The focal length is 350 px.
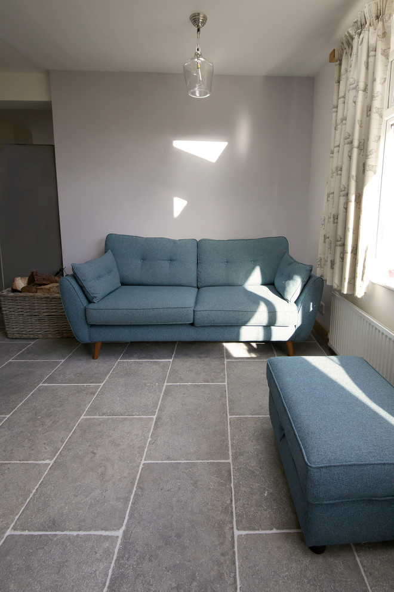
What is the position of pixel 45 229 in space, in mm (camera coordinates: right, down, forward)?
(-1597, -702, 3691)

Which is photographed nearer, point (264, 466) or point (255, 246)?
point (264, 466)

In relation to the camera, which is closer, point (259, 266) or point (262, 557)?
point (262, 557)

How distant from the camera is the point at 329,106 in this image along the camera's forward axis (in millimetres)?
2893

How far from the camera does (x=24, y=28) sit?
8.19 ft

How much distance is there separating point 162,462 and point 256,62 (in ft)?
10.4

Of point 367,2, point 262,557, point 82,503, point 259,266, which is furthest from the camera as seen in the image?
point 259,266

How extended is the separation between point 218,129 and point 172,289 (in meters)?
1.61

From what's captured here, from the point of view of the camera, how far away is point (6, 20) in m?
2.40

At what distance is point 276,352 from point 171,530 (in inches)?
67.3

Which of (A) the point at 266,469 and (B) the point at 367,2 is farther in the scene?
(B) the point at 367,2

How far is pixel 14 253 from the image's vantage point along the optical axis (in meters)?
3.79

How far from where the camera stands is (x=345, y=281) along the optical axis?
2174 millimetres

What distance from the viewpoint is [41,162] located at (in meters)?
3.62

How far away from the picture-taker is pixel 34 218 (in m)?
3.69

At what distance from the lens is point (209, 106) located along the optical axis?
3.29 m

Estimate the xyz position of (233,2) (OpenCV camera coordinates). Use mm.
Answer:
(224, -1787, 2131)

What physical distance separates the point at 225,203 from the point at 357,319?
5.94ft

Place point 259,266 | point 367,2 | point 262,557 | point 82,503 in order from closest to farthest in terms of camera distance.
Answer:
1. point 262,557
2. point 82,503
3. point 367,2
4. point 259,266

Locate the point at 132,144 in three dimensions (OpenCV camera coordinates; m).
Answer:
(-0.62, -1.45, 3.35)

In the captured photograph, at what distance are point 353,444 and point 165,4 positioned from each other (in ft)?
8.44

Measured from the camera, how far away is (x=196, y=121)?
331 cm

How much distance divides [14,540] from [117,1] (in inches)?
110
